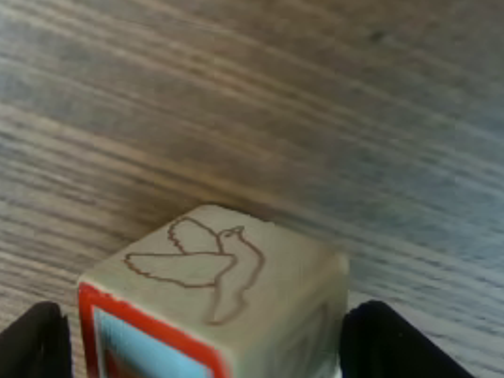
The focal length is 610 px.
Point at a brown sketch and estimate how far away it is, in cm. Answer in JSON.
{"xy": [217, 264], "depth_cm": 9.4}
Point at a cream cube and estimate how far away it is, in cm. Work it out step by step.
Pixel: (217, 301)
Edges: (83, 330), (339, 330)
Apparent size = 339 − 83 = 256 px
Physical size ≈ 3.9 cm
Depth = focal length × physical size / apparent size = 610 × 3.9 / 256 = 9.3 cm
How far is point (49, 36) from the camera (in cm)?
10.4
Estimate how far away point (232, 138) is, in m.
0.112
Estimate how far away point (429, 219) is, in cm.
11.9
